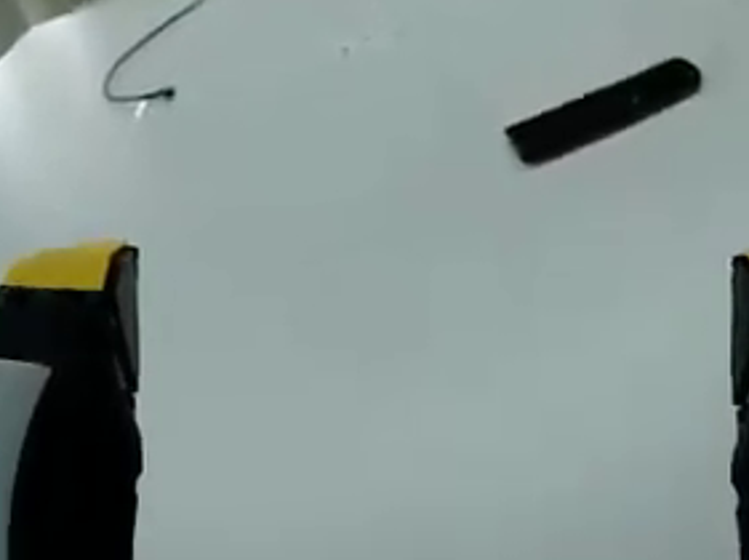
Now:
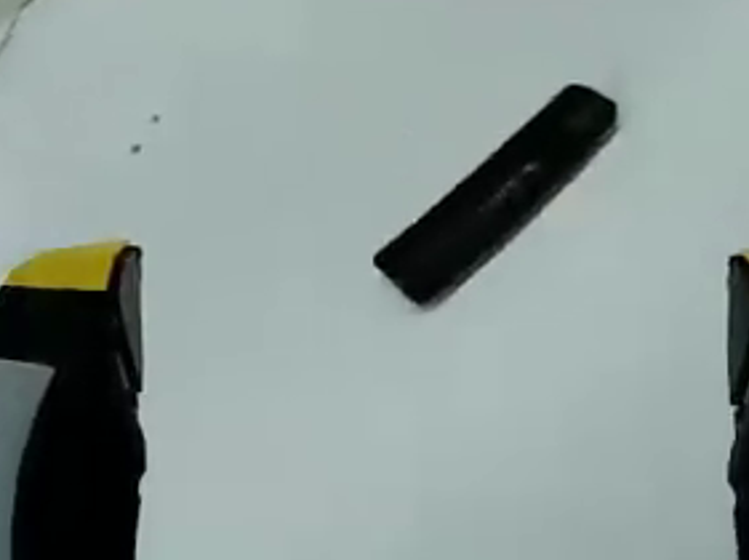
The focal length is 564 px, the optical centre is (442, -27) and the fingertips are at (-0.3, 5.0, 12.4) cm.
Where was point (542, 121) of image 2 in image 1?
[649, 74]
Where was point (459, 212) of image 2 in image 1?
[575, 112]
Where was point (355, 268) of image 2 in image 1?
[489, 136]
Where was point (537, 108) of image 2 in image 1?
[649, 65]
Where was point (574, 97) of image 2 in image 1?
[676, 65]
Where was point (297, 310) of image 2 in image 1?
[436, 155]
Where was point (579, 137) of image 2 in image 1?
[672, 88]
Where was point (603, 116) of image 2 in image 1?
[691, 81]
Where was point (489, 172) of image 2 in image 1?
[603, 94]
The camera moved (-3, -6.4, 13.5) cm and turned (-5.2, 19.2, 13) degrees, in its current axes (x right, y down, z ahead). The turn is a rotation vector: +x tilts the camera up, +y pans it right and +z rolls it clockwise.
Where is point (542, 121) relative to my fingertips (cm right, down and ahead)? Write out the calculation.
In image 1: (649, 74)
Lens distortion: small
Without the rotation = (649, 74) rotated by (5.2, -19.2, -13) degrees = (462, -8)
Shift in y = -8 - 121 = -129 px
Pixels from centre = -8 - (-27) = 19 px
Depth = (focal length * move down - pixels from centre * move ahead) / shift = (564 * (-6.4) - 19 * 13.5) / (-129) = (-3609.6 - 256.5) / (-129) = -3866.1 / (-129) = 30.0 cm
Right of the camera: about 5.5 cm
Down from the camera: about 8.1 cm
From the fingertips = (right, down, depth) - fingertips = (5.5, 8.1, 30.0) - (-0.3, 5.0, 12.4) = (5.8, 3.1, 17.6) cm
Between the fingers? no
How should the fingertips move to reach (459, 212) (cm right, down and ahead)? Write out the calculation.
In image 1: (575, 112)
Lens distortion: large, but it has little effect on this depth
Without the rotation = (575, 112) rotated by (5.2, -19.2, -13) degrees = (405, 45)
Shift in y = 45 - 212 = -167 px
Pixels from centre = 45 - (-27) = 72 px
Depth = (focal length * move down - pixels from centre * move ahead) / shift = (564 * (-6.4) - 72 * 13.5) / (-167) = (-3609.6 - 972) / (-167) = -4581.6 / (-167) = 27.4 cm
Right of the camera: about 0.9 cm
Down from the camera: about 12.3 cm
From the fingertips = (right, down, depth) - fingertips = (0.9, 12.3, 27.4) - (-0.3, 5.0, 12.4) = (1.2, 7.3, 15.0) cm
Between the fingers? no
